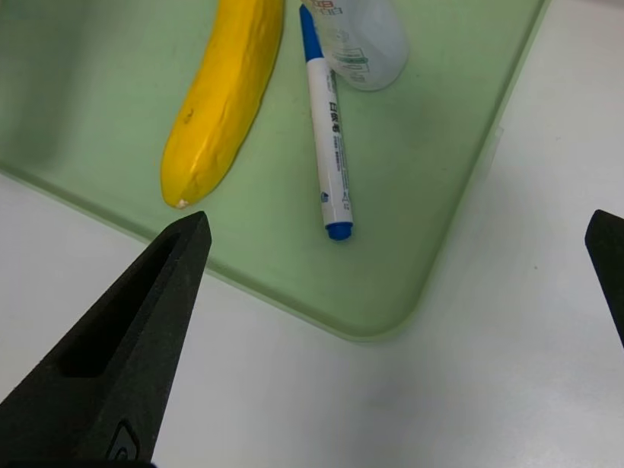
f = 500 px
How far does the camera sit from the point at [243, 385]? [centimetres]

around 29.2 centimetres

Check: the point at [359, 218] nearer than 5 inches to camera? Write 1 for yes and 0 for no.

0

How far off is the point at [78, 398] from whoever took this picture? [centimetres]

around 7.0 centimetres

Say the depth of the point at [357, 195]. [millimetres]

around 288 millimetres

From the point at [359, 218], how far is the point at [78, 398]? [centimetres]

around 22.6 centimetres

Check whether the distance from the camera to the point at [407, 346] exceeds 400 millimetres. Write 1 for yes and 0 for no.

0

